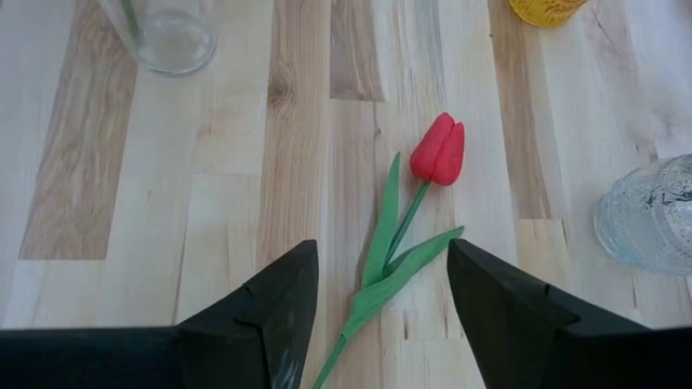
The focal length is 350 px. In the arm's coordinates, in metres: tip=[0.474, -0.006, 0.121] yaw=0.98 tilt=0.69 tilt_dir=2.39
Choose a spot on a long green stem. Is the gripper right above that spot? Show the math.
Long green stem: pixel (409, 217)
Going straight down, the gripper lands at: (344, 283)
Error right in the image ≈ 0.043 m
Error up in the image ≈ 0.043 m
Image right, in the arm's axes = (cos(yaw), sin(yaw)) = (cos(0.98), sin(0.98)) = (0.557, 0.830)
Image up, in the arm's axes = (-sin(yaw), cos(yaw)) = (-0.830, 0.557)
Move = error right × image right + error up × image up = 0.043 × (0.557, 0.830) + 0.043 × (-0.830, 0.557) = (-0.012, 0.060) m
Target = tip + move = (0.474, -0.006) + (-0.012, 0.060) = (0.462, 0.054) m
Length of the move = √((-0.012)² + 0.060²) = 0.061 m
Lined up (within 0.02 m)? 0.061 ≥ 0.02, so no
